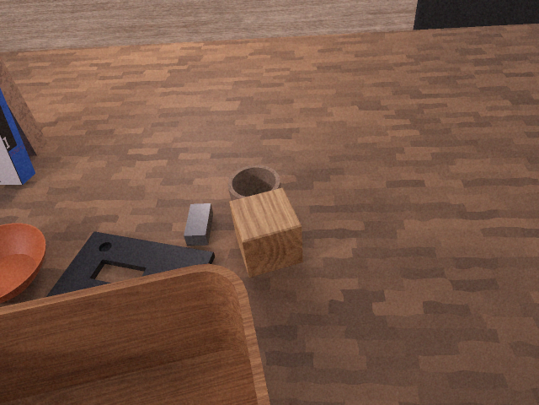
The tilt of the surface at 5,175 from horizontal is 79°.
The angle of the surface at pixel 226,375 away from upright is 90°.
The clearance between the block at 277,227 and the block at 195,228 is 3.0 cm.
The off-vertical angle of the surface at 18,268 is 90°.
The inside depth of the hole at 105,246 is 0.5 cm.
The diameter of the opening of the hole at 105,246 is 1.4 cm.
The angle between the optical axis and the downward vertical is 46°.
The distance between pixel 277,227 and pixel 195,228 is 10.7 cm.
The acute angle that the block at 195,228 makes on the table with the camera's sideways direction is 89°.
